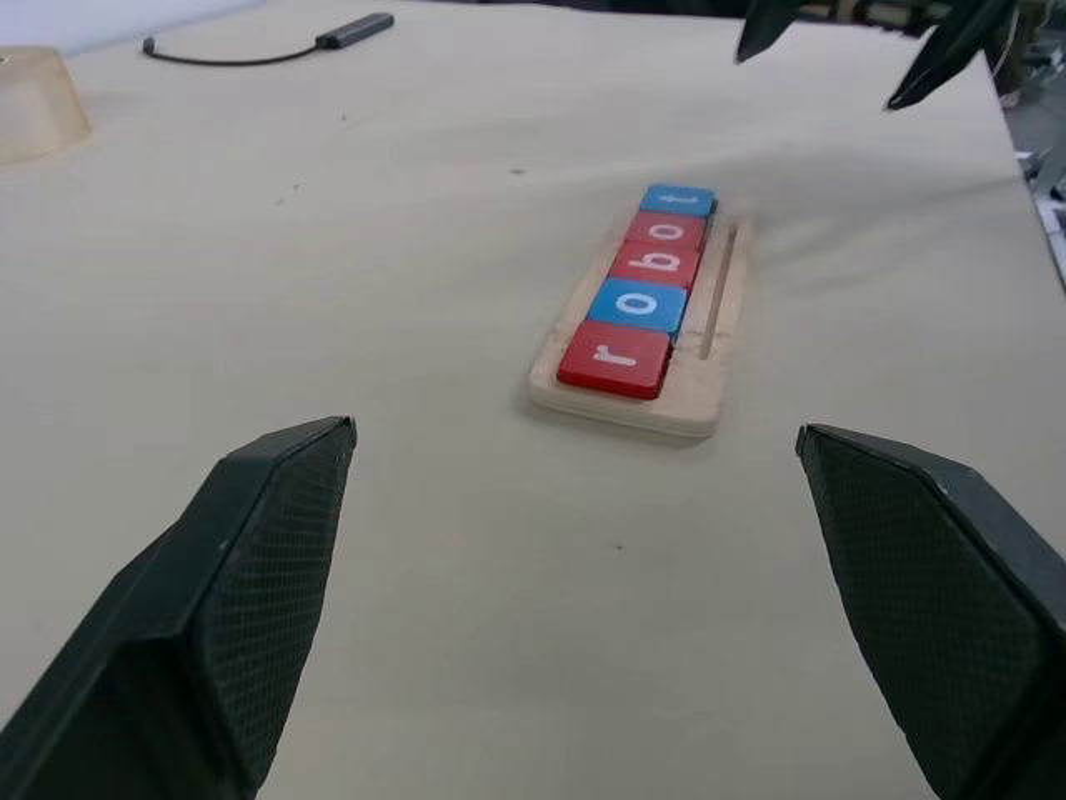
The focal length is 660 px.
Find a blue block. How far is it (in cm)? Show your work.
Pixel: (653, 307)
Opposite edges: (597, 296), (682, 313)
Size in pixels = √((682 − 597)² + (313 − 296)²) = 87 px
Actual size ≈ 3.4 cm
Depth = focal length × actual size / size in pixels = 660 × 3.4 / 87 = 25.8 cm
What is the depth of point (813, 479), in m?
0.100
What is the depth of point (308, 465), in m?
0.082
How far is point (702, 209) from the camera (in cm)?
32.6
